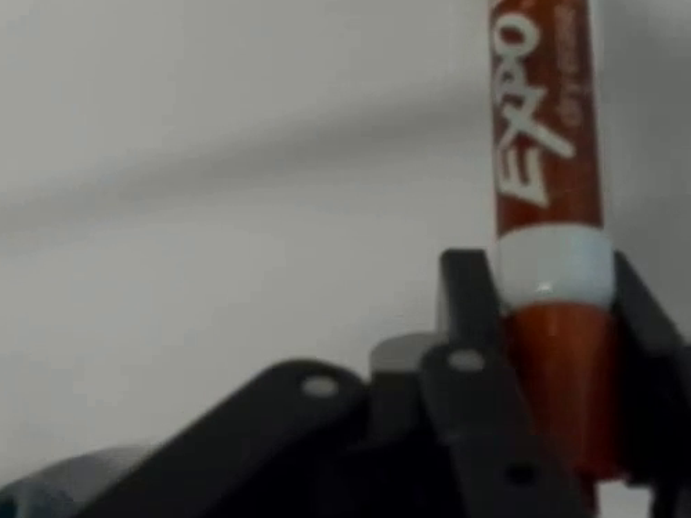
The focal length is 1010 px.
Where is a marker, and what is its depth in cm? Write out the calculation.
Position in the image: (556, 249)
Edges: (493, 148), (598, 142)
Size in the image = √((598 - 493)² + (148 - 142)²) = 105 px
Real size ≈ 1.7 cm
Distance = focal length · real size / size in the image = 1010 · 1.7 / 105 = 16.4 cm
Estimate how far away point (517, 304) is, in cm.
15.4
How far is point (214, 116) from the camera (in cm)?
19.9
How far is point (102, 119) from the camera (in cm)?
19.8
